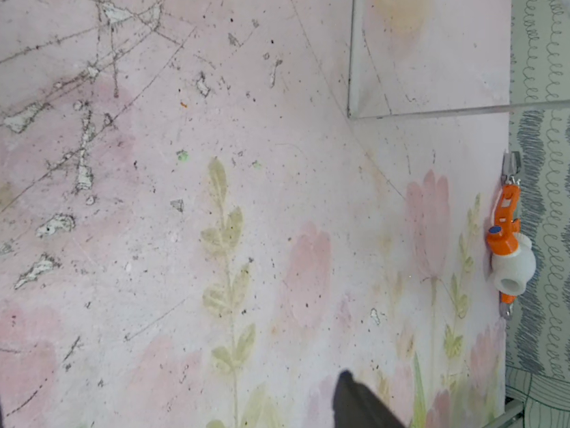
Going by depth from the camera, is the surface at (x=325, y=196) the nearer one relative to the white fitting at pixel (x=513, y=269)? Return a boolean. true
Measure the straight-line distance from the orange-handled wrench at pixel (x=504, y=216) to the white fitting at pixel (x=513, y=269). 59 millimeters
how much further back is the surface at (x=514, y=362) compared to the surface at (x=10, y=249) 613 millimeters
please estimate depth for the orange-handled wrench at pixel (x=504, y=216) 642 millimeters
From this vantage point, how far off is the surface at (x=231, y=325)? 278 millimeters
depth of the surface at (x=53, y=303) 186 millimeters
